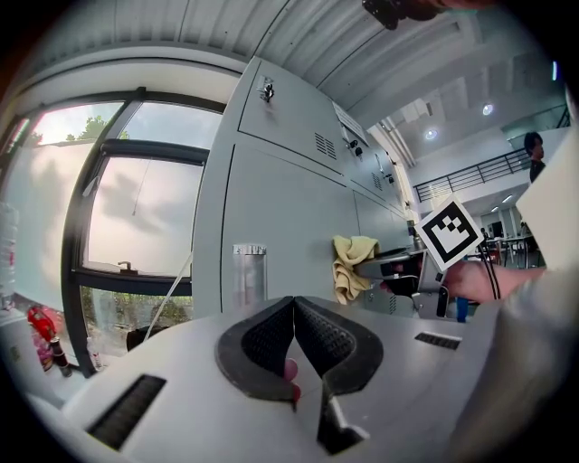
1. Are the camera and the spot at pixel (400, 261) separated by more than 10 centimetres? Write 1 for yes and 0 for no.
1
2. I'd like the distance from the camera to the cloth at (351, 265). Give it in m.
Approx. 0.221 metres.
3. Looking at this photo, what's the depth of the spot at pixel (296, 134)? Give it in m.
Approx. 0.252 metres.
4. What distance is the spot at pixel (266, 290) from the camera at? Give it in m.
Approx. 0.163 metres.
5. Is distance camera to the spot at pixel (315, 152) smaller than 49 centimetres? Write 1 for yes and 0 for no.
1
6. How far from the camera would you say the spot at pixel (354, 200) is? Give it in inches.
Approx. 12.6 inches.
